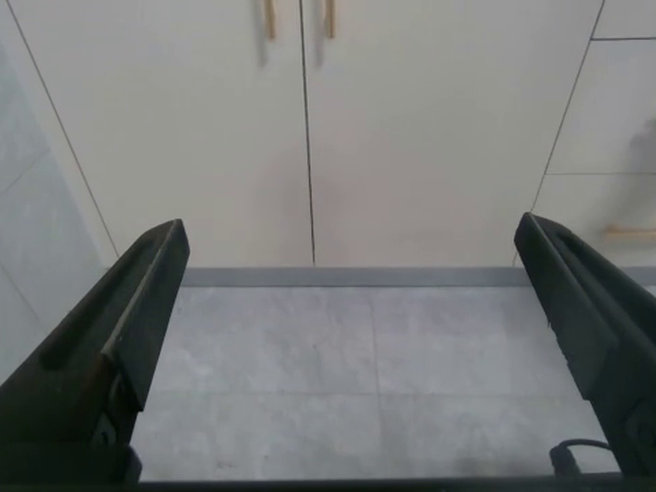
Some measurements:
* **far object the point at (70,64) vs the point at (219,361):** The point at (219,361).
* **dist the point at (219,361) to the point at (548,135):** 73 centimetres.
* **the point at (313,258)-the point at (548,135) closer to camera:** The point at (548,135).
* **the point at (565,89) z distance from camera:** 68 centimetres.
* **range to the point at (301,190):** 80 centimetres.
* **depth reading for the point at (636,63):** 66 centimetres.
